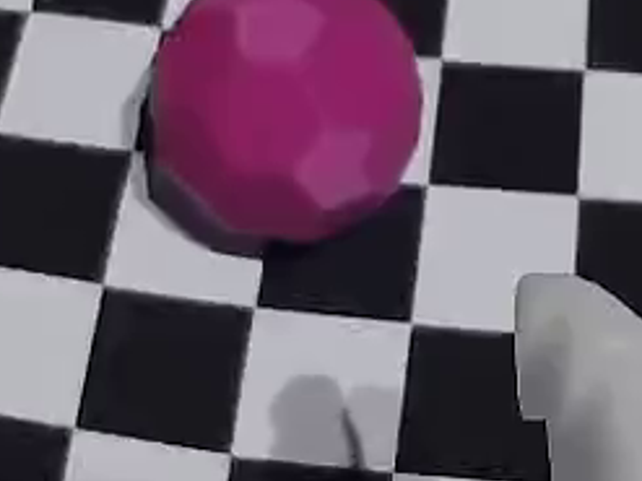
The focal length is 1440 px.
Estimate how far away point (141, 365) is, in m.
0.175
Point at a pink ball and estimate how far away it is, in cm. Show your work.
Pixel: (284, 110)
Opposite edges: (154, 102), (419, 102)
Size in the image = 419 - 154 = 265 px
Actual size ≈ 3.2 cm
Distance from the camera = focal length * actual size / size in the image = 1440 * 3.2 / 265 = 17.4 cm
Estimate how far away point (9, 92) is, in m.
0.196
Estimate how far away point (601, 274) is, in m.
0.182
